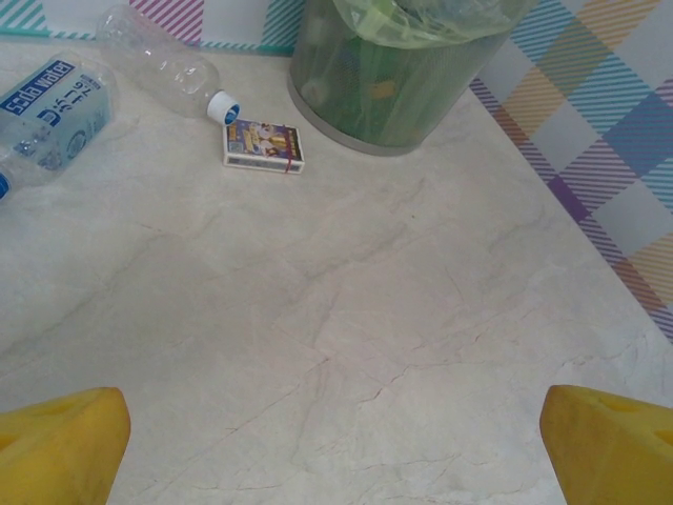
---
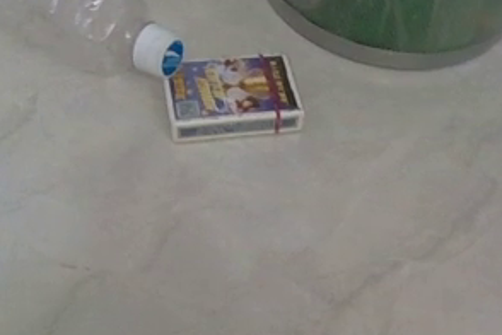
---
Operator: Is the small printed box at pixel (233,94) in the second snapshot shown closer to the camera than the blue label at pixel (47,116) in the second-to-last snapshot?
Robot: nope
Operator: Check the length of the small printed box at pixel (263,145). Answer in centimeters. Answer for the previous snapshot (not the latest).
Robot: ~8.6 centimeters
